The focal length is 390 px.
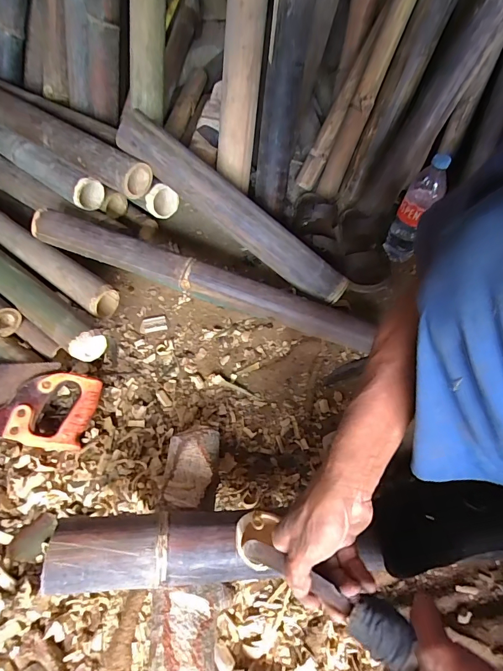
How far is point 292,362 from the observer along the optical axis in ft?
2.319

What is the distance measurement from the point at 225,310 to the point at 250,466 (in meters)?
0.310

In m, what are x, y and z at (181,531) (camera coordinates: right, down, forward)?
(-0.078, 0.218, 0.432)

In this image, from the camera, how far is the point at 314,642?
1.522 ft

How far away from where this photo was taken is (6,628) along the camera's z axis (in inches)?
17.78

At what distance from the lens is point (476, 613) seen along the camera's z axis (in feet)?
1.616

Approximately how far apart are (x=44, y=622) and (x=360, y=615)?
37.3 cm

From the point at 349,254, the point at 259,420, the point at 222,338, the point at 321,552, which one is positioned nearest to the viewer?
the point at 321,552

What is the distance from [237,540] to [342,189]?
0.827 meters

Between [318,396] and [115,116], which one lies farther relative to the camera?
[115,116]

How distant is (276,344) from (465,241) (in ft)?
1.670

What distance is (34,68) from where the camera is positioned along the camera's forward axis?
3.277ft

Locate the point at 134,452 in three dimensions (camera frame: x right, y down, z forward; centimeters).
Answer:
(-18.1, 18.0, 59.8)

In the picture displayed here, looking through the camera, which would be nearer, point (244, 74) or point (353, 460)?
point (353, 460)

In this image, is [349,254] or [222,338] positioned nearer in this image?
[222,338]

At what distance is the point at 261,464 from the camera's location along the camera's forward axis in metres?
0.596

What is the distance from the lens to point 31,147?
0.770 meters

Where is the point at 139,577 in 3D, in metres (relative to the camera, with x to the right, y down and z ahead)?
(-0.119, 0.256, 0.412)

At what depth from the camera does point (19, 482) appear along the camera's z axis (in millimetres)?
555

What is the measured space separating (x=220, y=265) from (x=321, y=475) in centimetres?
57.9

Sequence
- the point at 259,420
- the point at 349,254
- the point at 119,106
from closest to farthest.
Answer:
the point at 259,420
the point at 349,254
the point at 119,106

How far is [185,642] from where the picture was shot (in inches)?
16.54

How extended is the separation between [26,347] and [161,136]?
42.3 centimetres
